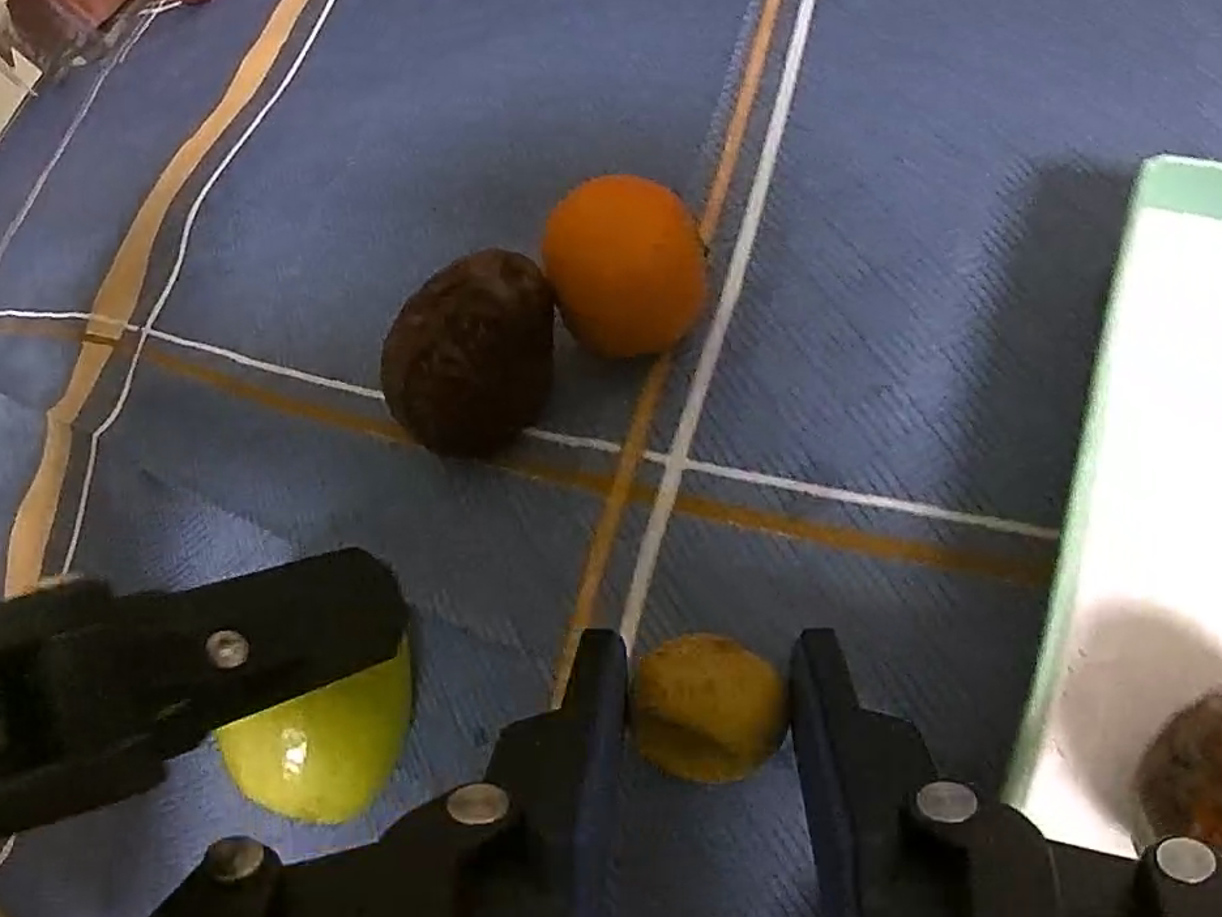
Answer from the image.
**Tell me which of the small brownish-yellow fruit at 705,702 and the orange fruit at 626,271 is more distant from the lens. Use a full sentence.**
Between the orange fruit at 626,271 and the small brownish-yellow fruit at 705,702, the one that lies farther from the camera is the orange fruit.

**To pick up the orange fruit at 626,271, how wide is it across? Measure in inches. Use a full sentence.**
The width of the orange fruit at 626,271 is 1.1 in.

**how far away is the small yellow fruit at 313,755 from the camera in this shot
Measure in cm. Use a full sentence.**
The camera is separated from the small yellow fruit at 313,755 by 12.1 cm.

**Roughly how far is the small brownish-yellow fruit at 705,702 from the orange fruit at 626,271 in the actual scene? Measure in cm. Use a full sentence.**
The vector from the small brownish-yellow fruit at 705,702 to the orange fruit at 626,271 has a length of 7.6 cm.

